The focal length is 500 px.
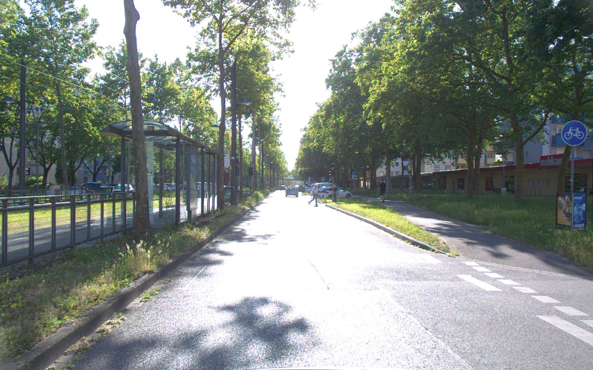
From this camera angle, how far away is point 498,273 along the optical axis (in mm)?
9091

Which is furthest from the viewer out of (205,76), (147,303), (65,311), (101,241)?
(205,76)

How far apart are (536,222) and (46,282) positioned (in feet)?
41.7

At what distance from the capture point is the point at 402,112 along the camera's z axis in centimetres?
3124

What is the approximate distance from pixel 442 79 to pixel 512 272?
23.0 m

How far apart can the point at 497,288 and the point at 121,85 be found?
1744 inches

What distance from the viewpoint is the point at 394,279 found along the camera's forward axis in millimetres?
8215

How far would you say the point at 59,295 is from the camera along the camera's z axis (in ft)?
19.1

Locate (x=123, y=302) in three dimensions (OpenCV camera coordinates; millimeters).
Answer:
(-2145, 1394, 6019)

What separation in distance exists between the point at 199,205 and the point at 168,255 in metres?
6.82

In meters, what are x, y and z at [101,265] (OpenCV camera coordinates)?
(-3.01, 1.20, 7.52)

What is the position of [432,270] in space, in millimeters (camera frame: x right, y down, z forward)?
(2447, 1577, 9302)

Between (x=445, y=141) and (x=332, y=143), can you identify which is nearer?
(x=445, y=141)

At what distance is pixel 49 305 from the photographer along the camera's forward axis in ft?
17.5

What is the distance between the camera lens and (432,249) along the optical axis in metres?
12.5

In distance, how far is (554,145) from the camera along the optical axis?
210 ft

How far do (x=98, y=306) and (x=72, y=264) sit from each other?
2.30 meters

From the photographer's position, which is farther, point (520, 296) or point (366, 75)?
point (366, 75)

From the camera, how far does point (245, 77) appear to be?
3310cm

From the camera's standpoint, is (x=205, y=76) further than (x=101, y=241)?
Yes

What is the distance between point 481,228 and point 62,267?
13.2 metres

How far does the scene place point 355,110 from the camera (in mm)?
60081

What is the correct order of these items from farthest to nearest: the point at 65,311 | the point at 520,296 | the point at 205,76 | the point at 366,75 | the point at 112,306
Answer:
the point at 366,75 → the point at 205,76 → the point at 520,296 → the point at 112,306 → the point at 65,311
